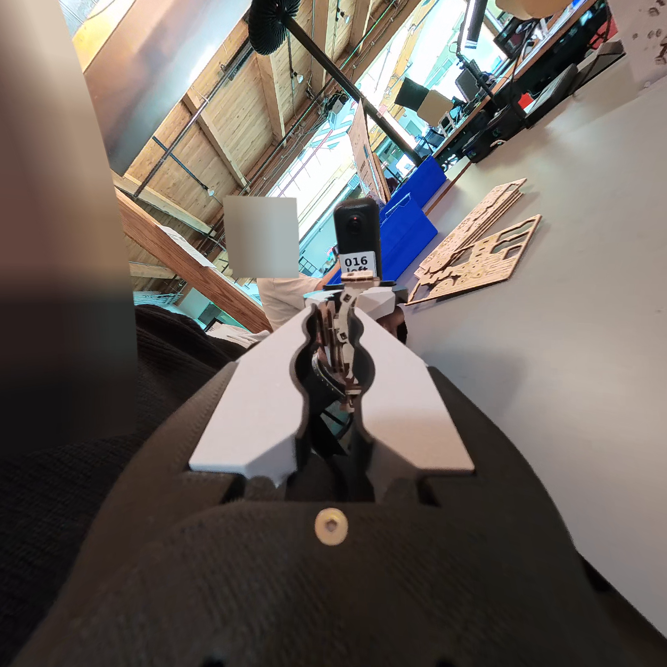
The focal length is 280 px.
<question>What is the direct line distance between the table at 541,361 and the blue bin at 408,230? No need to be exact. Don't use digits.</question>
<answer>four hundred seventy-eight millimetres</answer>
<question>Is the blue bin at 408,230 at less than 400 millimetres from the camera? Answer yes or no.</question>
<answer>no</answer>
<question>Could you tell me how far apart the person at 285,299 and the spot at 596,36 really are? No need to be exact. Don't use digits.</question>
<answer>two thousand four hundred eighty-one millimetres</answer>
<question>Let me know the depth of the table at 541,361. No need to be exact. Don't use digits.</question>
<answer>one hundred seventy-six millimetres</answer>
